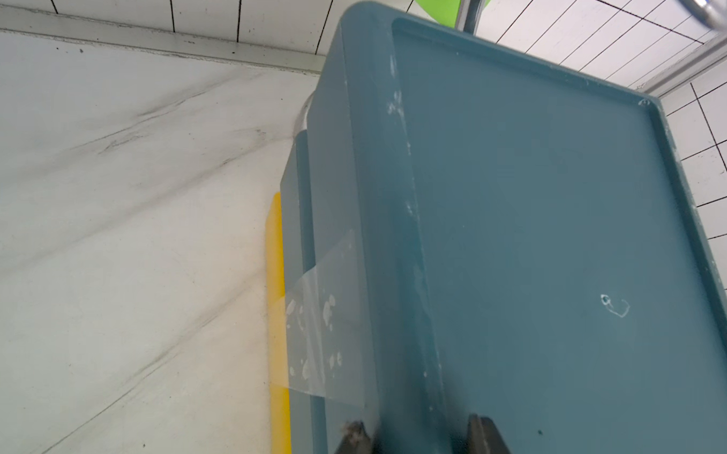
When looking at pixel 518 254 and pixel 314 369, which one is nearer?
pixel 518 254

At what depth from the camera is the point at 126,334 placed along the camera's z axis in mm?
262

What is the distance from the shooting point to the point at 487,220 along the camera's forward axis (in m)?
0.117

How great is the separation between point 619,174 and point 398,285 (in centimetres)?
13.4

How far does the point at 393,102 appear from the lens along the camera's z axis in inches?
4.33

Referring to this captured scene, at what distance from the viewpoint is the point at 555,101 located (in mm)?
152

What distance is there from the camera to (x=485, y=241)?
114mm

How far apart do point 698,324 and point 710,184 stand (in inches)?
23.85

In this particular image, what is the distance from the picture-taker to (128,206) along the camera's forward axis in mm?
286

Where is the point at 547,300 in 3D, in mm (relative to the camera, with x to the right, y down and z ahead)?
(63, 24, 115)

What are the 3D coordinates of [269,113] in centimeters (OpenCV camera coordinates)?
(-8.4, -9.9, 35.1)

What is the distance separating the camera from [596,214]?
140mm

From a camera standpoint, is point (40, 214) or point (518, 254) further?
point (40, 214)

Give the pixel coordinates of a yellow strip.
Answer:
(278, 353)

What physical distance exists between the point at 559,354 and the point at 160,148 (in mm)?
311

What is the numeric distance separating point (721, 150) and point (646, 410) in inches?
26.18

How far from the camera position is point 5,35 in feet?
0.971

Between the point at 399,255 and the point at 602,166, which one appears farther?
the point at 602,166
